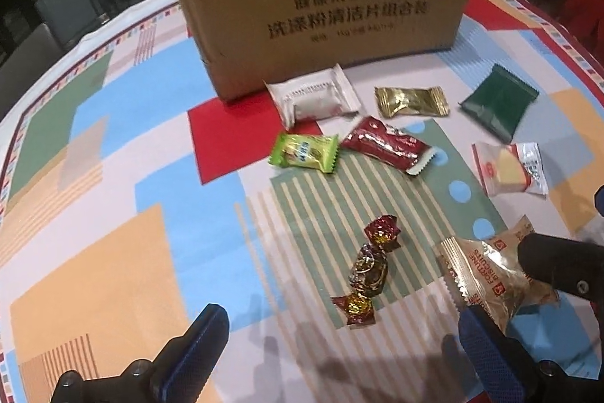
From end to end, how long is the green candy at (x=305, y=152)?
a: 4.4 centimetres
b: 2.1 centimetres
a
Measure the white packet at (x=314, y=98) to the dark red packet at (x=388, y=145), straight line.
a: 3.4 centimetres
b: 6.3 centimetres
b
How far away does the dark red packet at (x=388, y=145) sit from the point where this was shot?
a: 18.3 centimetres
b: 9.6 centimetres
a
